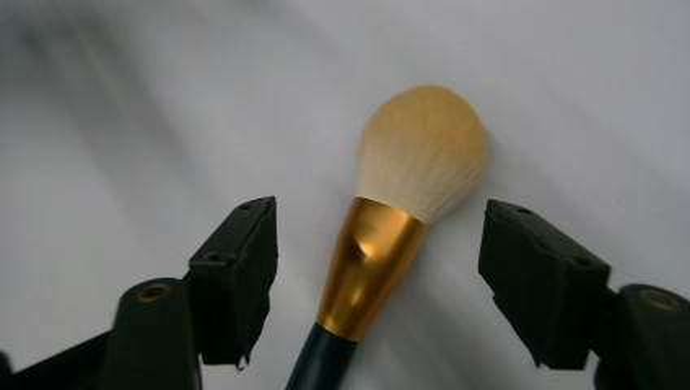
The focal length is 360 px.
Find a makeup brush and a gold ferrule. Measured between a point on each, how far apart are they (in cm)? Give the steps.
Makeup brush: pixel (420, 153), depth ≈ 11.9 cm
Gold ferrule: pixel (381, 233), depth ≈ 12.3 cm
Offset across the image ≈ 3.0 cm
Depth offset = 12.3 − 11.9 = 0.4 cm
Total distance = √(offset across the image² + depth offset²) = √(3.0² + 0.4²) = 3.0 cm
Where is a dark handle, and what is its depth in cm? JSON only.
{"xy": [326, 353], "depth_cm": 11.8}
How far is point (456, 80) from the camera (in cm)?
16.2
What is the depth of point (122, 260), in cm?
16.2
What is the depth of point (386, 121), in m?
0.131
